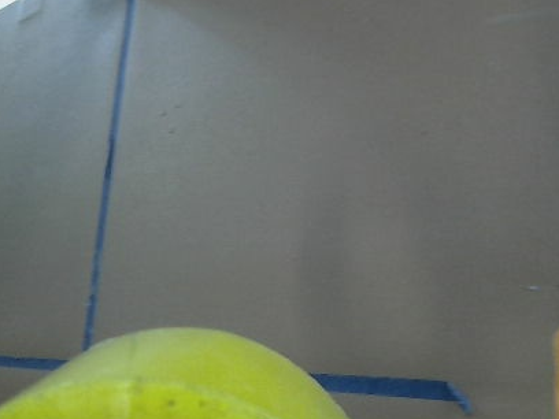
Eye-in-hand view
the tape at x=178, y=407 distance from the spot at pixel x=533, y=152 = 10.8 inches
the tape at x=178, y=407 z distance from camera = 3.8 inches
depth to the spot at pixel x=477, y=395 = 12.1 inches
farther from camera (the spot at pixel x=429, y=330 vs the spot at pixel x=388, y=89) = the spot at pixel x=388, y=89
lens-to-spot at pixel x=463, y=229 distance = 13.2 inches
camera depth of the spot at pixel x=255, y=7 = 19.1 inches
